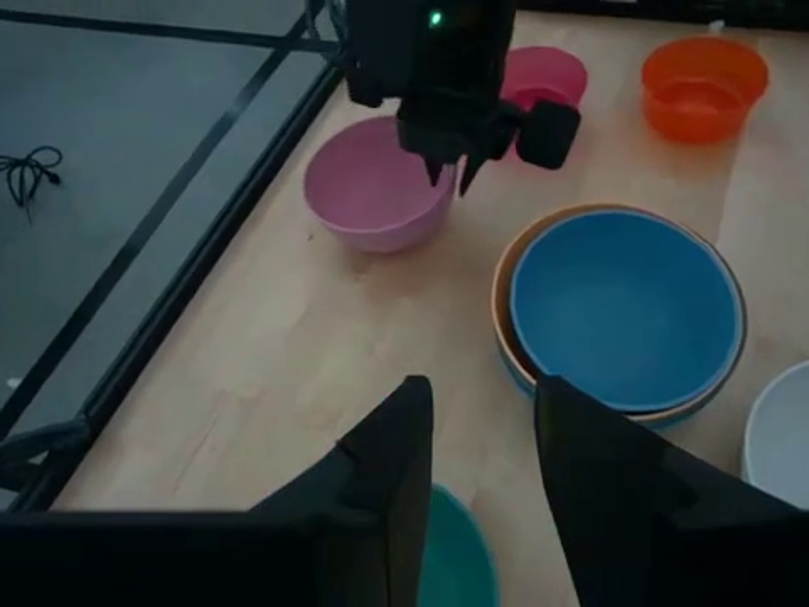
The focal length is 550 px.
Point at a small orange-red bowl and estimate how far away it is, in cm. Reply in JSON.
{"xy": [701, 73], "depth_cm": 58.3}
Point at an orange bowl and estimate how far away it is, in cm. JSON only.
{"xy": [519, 363], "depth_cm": 36.5}
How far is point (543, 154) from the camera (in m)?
0.415
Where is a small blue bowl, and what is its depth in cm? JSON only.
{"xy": [624, 289], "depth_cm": 40.5}
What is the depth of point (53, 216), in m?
1.808
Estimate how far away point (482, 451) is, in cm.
43.7
